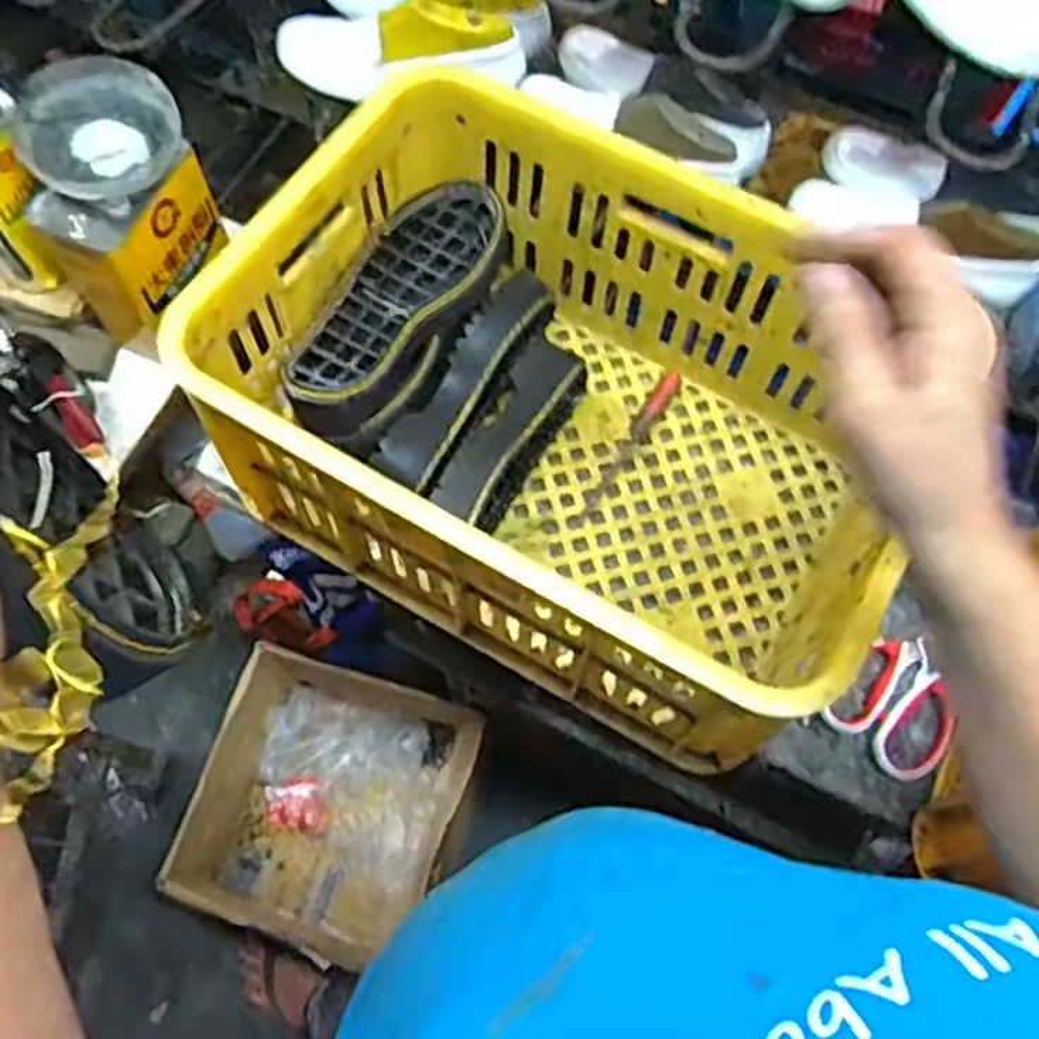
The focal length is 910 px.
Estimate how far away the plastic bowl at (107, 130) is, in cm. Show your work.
Opposite edges: (7, 130), (183, 130)
Actual size ≈ 17.7 cm
Size in the image = 183 - 7 = 176 px
Depth = focal length · actual size / size in the image = 910 · 17.7 / 176 = 91.5 cm
